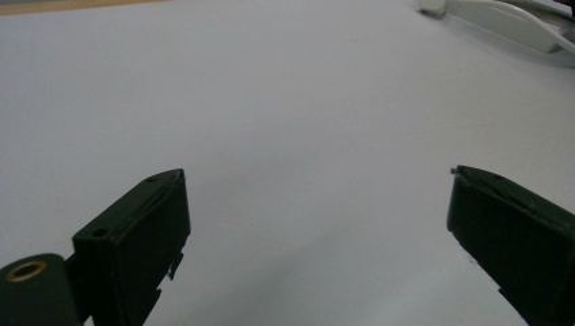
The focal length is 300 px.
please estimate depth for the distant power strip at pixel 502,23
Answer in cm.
36.9 cm
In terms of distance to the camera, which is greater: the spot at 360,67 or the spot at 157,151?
The spot at 360,67
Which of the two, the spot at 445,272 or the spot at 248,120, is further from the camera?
The spot at 248,120
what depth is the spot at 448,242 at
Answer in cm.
16.8 cm
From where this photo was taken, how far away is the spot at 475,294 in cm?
14.9 cm
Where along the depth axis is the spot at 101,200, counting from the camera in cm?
17.0 cm
